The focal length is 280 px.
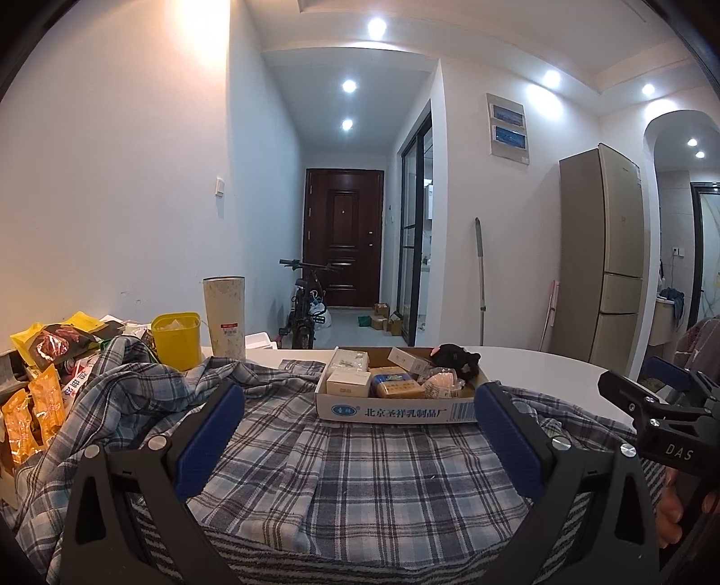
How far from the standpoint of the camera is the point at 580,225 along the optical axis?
4.520 ft

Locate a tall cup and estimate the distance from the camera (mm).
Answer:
[224, 315], 457 mm

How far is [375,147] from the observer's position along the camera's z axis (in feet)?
11.85

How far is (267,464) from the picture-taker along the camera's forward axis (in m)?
0.25

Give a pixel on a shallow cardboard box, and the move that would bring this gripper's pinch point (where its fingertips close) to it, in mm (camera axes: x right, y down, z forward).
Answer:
[396,410], offset (46, 97, 193)

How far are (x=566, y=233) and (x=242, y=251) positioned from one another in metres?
2.26

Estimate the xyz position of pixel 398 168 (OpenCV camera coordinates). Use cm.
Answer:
(49.4, -174.1, 322.6)

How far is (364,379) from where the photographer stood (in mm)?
352

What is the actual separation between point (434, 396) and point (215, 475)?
0.29 meters

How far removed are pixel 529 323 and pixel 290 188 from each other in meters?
2.85

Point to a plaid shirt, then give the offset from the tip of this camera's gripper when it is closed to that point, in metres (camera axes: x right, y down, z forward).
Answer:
[360,468], offset (0.001, 0.140, 0.126)

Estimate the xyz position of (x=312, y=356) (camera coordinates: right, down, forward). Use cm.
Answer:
(-9.9, 11.0, 57.2)

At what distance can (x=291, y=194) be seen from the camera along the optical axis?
10.138 ft

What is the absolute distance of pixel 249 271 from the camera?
72.42 inches

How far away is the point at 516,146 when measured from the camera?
1454 mm

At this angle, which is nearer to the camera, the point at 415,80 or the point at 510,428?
the point at 510,428

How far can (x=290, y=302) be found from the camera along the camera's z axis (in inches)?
135.73

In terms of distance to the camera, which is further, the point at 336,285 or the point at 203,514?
the point at 336,285

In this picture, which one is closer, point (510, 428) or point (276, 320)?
point (510, 428)

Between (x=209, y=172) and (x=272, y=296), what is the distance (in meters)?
1.52

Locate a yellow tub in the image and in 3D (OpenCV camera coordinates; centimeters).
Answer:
(177, 338), at (-32.6, 6.1, 41.3)
